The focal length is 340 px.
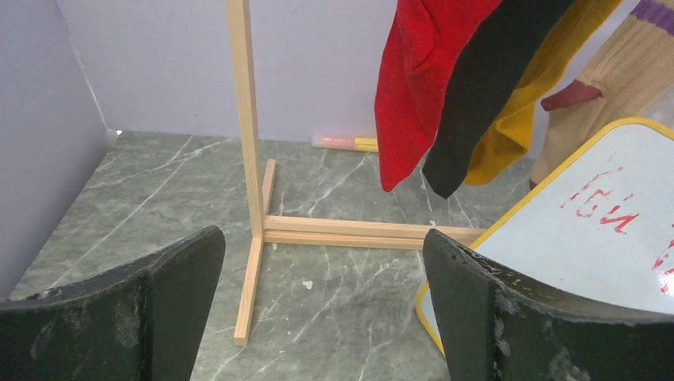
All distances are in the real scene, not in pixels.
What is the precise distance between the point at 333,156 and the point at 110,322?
20.34 inches

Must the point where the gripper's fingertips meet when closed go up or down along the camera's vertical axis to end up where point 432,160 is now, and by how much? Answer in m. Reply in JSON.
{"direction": "up", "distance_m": 0.045}

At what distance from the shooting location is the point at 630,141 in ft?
0.950

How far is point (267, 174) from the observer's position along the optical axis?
50.6 cm

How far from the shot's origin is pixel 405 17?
198 millimetres

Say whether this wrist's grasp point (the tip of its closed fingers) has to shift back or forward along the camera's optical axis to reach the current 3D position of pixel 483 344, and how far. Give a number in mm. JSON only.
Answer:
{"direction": "back", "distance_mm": 61}

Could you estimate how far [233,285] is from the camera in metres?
0.405

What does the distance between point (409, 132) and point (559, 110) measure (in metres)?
0.205

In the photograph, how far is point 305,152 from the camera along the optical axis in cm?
58.3

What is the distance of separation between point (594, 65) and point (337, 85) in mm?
330

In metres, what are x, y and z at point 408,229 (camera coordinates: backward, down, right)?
(-0.459, 0.050, 0.096)

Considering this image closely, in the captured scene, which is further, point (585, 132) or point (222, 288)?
point (222, 288)

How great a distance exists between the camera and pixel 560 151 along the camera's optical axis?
14.37 inches

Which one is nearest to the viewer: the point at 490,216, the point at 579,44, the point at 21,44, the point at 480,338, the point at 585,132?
the point at 480,338

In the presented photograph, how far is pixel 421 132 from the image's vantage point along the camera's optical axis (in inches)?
9.65

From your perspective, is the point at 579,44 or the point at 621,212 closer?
the point at 579,44

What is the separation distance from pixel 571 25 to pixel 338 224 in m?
0.298

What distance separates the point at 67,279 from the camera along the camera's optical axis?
1.274ft

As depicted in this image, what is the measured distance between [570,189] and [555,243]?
51 millimetres

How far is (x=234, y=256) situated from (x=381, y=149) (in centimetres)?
24.9

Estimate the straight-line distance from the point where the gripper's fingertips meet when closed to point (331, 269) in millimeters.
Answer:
295

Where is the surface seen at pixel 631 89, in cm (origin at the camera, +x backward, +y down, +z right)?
(-29.6, -9.0, 25.8)

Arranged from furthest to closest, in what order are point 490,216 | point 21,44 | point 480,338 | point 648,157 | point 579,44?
point 490,216, point 21,44, point 648,157, point 579,44, point 480,338

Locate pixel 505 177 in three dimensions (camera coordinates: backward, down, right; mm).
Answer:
(-593, -26, 295)

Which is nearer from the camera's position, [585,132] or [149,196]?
[585,132]

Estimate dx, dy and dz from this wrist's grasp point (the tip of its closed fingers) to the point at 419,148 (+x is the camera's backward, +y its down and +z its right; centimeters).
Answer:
(-10.2, -4.9, 6.7)

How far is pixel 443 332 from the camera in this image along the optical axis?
0.396 ft
